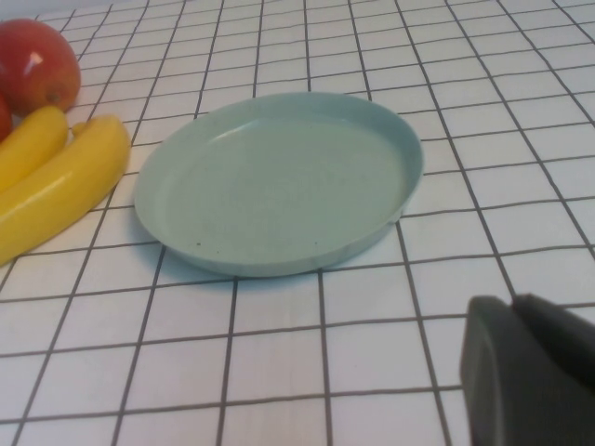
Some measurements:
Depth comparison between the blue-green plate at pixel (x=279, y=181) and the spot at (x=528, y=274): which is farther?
the blue-green plate at pixel (x=279, y=181)

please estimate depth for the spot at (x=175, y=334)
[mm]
312 mm

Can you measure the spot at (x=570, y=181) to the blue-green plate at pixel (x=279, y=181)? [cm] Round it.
19 cm

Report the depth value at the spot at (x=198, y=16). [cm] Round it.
68 cm

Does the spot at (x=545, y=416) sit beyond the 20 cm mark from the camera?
no

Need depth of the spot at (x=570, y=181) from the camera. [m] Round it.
0.37 m

